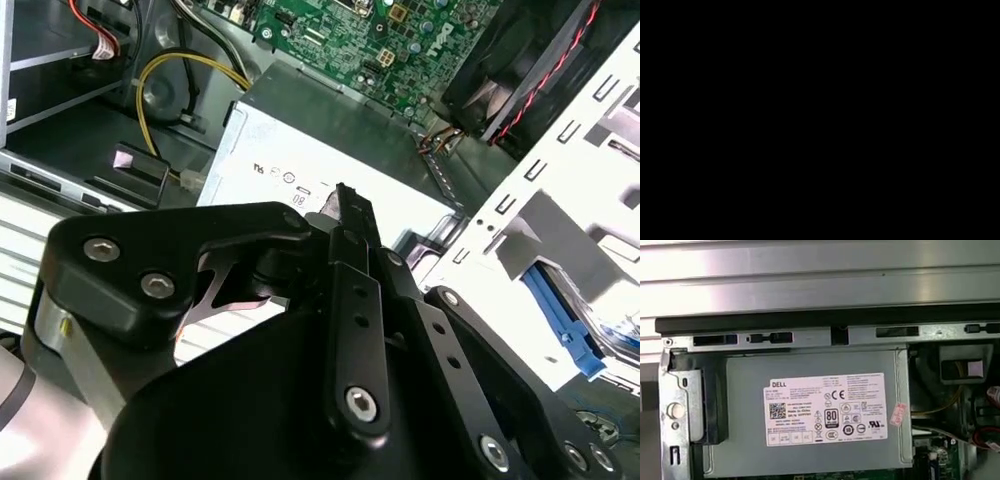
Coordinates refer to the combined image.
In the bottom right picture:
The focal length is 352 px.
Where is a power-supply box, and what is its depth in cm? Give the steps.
Pixel: (810, 409)
Endpoints: (728, 416), (908, 407)
Apparent span = sqrt((908 - 728)**2 + (416 - 407)**2) = 180 px
Real span ~ 11.4 cm
Distance from the camera = focal length * real span / apparent span = 352 * 11.4 / 180 = 22.3 cm
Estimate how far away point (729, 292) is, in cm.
38.1
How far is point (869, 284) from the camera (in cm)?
38.5
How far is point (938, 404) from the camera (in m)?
0.373
